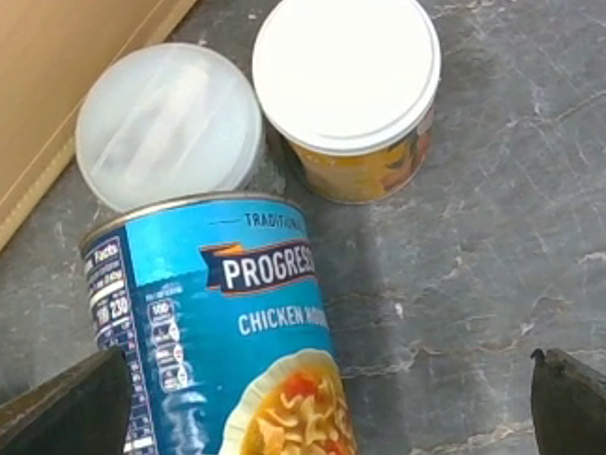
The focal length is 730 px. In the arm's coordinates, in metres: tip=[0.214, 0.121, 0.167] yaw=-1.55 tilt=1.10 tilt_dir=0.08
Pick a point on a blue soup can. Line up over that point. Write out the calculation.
Blue soup can: pixel (201, 281)
Where the gripper would land: (370, 413)
Error right in the image ~ -0.049 m
Error up in the image ~ 0.037 m
Image right, in the arm's axes = (cos(yaw), sin(yaw)) = (cos(-1.55), sin(-1.55)) = (0.021, -1.000)
Image up, in the arm's axes = (-sin(yaw), cos(yaw)) = (1.000, 0.021)
Move = error right * image right + error up * image up = -0.049 * (0.021, -1.000) + 0.037 * (1.000, 0.021) = (0.036, 0.050) m
New position = tip + move = (0.214, 0.121) + (0.036, 0.050) = (0.250, 0.171) m
Distance to move = sqrt(0.036**2 + 0.050**2) = 0.062 m
Lined up already (within 0.02 m)? 0.062 >= 0.02, so no
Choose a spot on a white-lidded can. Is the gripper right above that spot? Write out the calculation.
White-lidded can: pixel (346, 51)
Where the gripper would land: (370, 413)
Error right in the image ~ -0.004 m
Error up in the image ~ 0.120 m
Image right, in the arm's axes = (cos(yaw), sin(yaw)) = (cos(-1.55), sin(-1.55)) = (0.021, -1.000)
Image up, in the arm's axes = (-sin(yaw), cos(yaw)) = (1.000, 0.021)
Move = error right * image right + error up * image up = -0.004 * (0.021, -1.000) + 0.120 * (1.000, 0.021) = (0.120, 0.007) m
New position = tip + move = (0.214, 0.121) + (0.120, 0.007) = (0.334, 0.128) m
Distance to move = sqrt(0.120**2 + 0.007**2) = 0.120 m
Lined up (within 0.02 m)? 0.120 >= 0.02, so no
